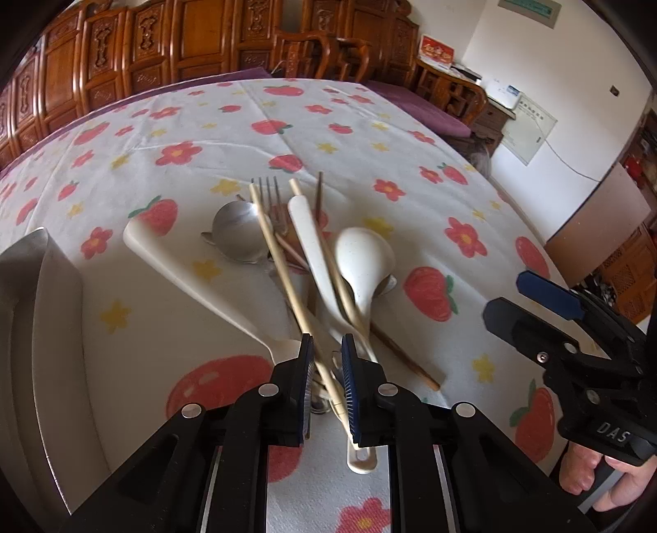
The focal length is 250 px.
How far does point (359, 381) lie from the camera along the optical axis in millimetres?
84

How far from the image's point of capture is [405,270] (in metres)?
0.196

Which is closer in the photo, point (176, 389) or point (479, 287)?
point (176, 389)

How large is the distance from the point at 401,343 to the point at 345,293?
0.052 metres

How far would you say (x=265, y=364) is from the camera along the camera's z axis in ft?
0.449

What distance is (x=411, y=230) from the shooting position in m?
0.224

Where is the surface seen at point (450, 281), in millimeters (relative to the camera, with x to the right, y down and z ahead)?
(106, 3, 202)

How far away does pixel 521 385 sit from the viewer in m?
0.160

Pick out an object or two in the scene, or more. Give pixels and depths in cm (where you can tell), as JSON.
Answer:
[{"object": "white ladle", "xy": [364, 262], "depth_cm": 16.2}, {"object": "dark chopstick", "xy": [406, 356], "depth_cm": 15.4}, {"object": "strawberry tablecloth", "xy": [369, 135], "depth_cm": 32.3}, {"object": "fork", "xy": [269, 192], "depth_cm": 21.0}, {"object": "steel rectangular container", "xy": [37, 311]}, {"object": "white spatula", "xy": [180, 270]}]

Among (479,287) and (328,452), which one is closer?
(328,452)

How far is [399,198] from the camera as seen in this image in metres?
0.248

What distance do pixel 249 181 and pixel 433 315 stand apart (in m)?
0.197

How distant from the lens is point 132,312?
13.0cm

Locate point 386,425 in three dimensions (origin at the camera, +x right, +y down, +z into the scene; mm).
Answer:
(18, 44, 66)

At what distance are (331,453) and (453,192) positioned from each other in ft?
1.041

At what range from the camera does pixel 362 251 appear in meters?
0.166

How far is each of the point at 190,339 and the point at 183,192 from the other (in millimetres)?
138

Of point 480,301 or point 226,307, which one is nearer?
point 226,307
